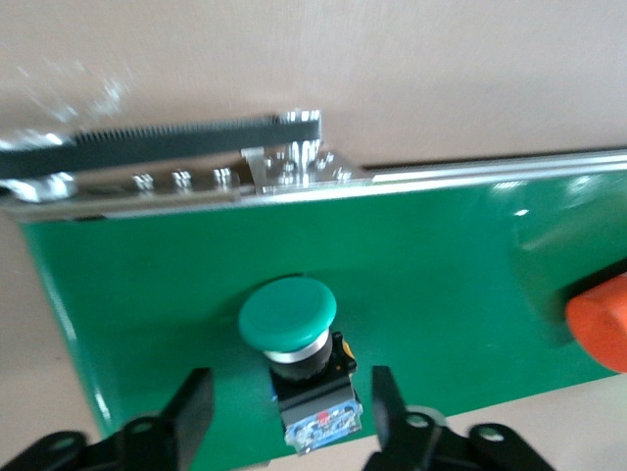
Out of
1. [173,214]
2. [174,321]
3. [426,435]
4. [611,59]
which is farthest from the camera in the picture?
[611,59]

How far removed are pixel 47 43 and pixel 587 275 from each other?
0.292 meters

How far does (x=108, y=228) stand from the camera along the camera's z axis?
138 mm

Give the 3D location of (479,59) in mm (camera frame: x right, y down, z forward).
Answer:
(94, -105, 218)

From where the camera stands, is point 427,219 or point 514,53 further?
point 514,53

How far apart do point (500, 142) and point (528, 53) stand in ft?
0.173

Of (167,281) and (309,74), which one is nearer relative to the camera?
(167,281)

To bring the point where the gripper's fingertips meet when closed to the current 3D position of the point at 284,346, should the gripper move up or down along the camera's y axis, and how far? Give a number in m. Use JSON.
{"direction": "up", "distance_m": 0.021}

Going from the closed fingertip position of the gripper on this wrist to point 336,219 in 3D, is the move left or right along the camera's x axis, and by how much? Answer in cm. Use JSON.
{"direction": "right", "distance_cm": 1.9}

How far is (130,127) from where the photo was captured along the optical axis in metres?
0.188

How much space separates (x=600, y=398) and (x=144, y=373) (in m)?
0.460

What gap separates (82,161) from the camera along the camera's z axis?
5.17 inches

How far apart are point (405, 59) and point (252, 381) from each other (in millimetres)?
187

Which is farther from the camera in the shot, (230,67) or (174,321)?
(230,67)

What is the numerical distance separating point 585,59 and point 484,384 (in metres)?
0.210

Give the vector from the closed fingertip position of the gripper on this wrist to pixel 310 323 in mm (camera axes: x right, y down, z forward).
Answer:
(8, -30, -16)

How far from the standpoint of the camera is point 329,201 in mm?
153

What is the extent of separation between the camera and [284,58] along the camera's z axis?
193 millimetres

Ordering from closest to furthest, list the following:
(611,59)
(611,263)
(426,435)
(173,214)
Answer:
(426,435), (173,214), (611,263), (611,59)

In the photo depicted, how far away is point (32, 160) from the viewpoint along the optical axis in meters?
0.125

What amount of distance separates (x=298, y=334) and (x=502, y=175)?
0.375ft

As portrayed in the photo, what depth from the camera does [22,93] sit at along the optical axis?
17.1cm

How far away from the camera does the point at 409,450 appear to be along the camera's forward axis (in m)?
0.094

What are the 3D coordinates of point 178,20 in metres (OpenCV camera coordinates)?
(-0.064, -0.102, 0.175)

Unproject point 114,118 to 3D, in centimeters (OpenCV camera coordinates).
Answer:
(-9.9, -6.0, 18.5)

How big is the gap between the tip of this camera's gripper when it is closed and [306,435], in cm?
2.2

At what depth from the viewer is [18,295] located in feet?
0.685
